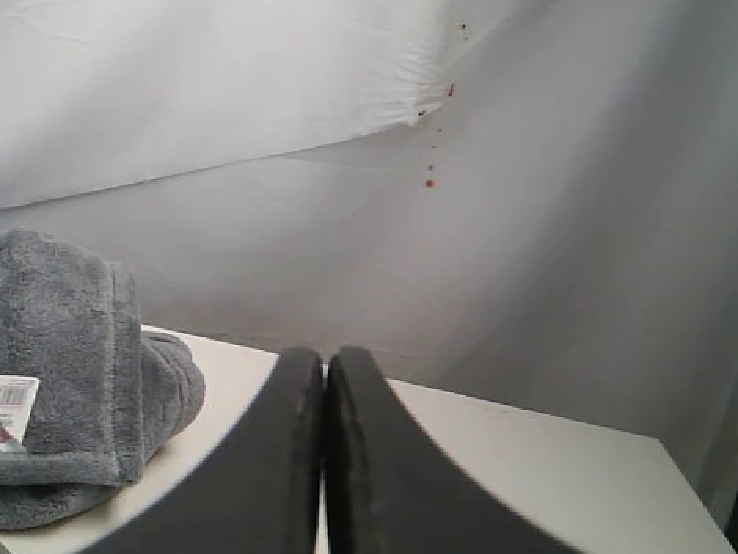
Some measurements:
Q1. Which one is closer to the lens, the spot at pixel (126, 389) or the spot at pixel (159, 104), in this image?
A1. the spot at pixel (126, 389)

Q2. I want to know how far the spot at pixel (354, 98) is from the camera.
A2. 0.920 m

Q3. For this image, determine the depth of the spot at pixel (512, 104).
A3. 0.939 m

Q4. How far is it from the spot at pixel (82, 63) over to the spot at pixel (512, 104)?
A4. 0.516 m

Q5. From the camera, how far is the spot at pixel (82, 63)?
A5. 0.886 m

